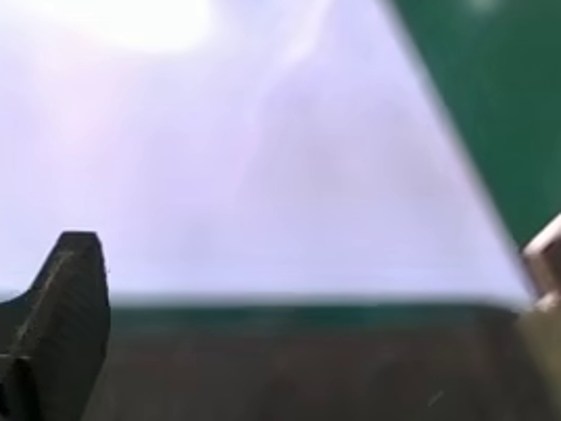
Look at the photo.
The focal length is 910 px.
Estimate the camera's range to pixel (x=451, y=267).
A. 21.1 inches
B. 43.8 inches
A
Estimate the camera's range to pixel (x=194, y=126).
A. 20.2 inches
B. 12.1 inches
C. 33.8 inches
A
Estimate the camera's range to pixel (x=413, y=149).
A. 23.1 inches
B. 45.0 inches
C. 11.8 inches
A
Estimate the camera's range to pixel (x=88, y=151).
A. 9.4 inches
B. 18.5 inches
B
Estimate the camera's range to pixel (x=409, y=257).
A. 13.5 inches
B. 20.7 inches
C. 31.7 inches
B
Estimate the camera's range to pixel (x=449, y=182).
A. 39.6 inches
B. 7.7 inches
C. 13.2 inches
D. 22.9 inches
D
